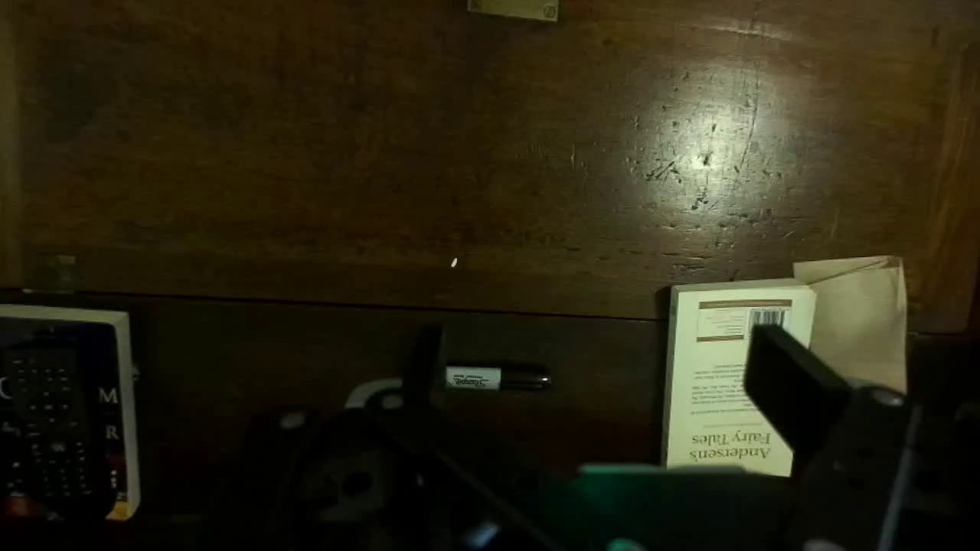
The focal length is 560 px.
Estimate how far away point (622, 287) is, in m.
0.540
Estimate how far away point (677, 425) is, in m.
0.557
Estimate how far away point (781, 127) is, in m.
0.517
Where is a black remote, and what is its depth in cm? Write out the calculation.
Pixel: (66, 464)
Edge pixels: (24, 438), (93, 425)
Size in pixels = sqrt((93 - 24)^2 + (438 - 425)^2) = 70 px
True size ≈ 5.7 cm
Depth = focal length * true size / size in pixels = 560 * 5.7 / 70 = 45.6 cm
